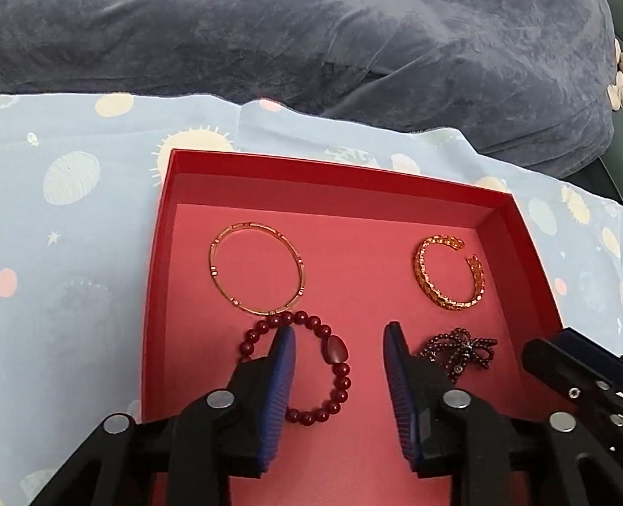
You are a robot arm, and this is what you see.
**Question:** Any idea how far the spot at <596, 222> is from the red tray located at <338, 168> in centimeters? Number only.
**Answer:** 40.1

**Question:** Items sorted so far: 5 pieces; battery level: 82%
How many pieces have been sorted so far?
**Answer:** So far, 5 pieces have been sorted.

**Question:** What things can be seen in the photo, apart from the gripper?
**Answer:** Red box, bangle, beaded bracelet, open gold cuff, dark bow-shaped piece, patterned cloth, grey cushion-like fabric

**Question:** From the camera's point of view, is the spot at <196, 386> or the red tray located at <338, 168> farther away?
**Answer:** red tray located at <338, 168>

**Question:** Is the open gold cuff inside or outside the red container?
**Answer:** Inside

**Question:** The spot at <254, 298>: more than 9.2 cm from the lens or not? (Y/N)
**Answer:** Y

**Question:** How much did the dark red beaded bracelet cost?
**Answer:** Can't tell from the photo

